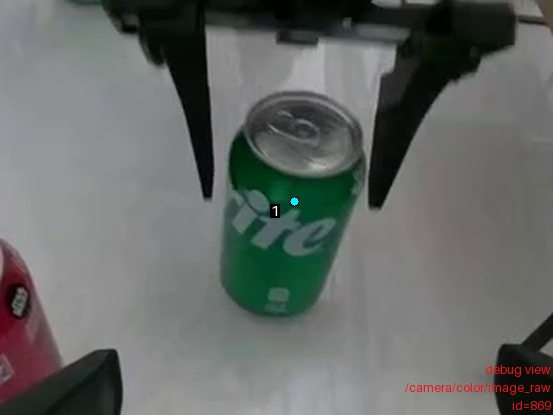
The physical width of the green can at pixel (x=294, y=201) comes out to 6.1 centimetres.
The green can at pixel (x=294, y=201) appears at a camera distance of 25.2 centimetres.
